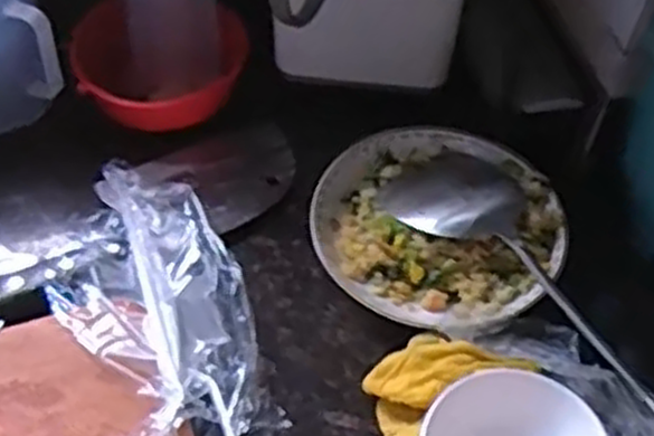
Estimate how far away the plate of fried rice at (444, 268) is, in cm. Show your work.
Endpoints: (308, 228), (567, 228)
Actual size: about 18.8 cm
Size in the image = 567 - 308 = 259 px
Focal length: about 880 px
Depth = focal length * actual size / size in the image = 880 * 18.8 / 259 = 63.9 cm
